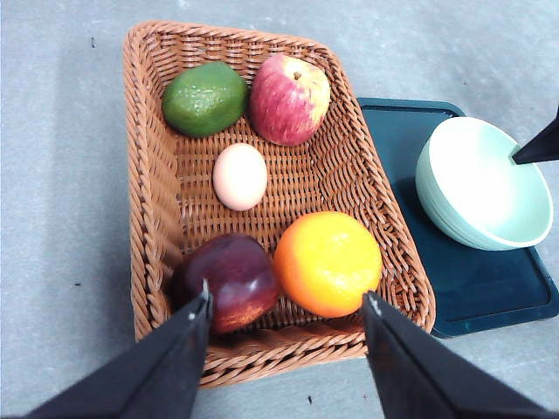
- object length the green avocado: 0.08 m
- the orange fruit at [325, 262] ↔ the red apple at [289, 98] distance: 0.14 m
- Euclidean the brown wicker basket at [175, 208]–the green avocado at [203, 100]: 0.09 m
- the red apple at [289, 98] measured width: 0.07 m
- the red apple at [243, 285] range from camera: 0.24 m
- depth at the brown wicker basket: 0.31 m
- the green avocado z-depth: 0.32 m
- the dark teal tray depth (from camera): 0.37 m
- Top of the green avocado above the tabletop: 0.07 m
